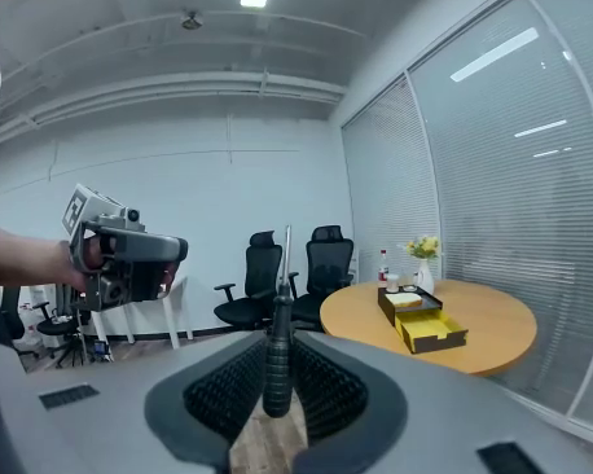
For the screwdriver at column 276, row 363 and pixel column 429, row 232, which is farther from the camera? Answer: Depth comparison of the screwdriver at column 276, row 363 and pixel column 429, row 232: the farther is pixel column 429, row 232.
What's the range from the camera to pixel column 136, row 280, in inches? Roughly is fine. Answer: From the viewpoint of this photo, pixel column 136, row 280 is 8 in away.
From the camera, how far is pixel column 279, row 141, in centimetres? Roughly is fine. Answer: Seen from the camera, pixel column 279, row 141 lies at a depth of 230 cm.
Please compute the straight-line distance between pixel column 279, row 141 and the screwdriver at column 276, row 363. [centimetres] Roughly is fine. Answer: Going straight from pixel column 279, row 141 to the screwdriver at column 276, row 363 covers 255 cm.
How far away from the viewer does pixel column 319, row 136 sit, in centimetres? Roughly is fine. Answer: From the lens, pixel column 319, row 136 is about 246 cm away.
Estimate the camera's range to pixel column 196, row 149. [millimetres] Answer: Seen from the camera, pixel column 196, row 149 lies at a depth of 2010 mm.
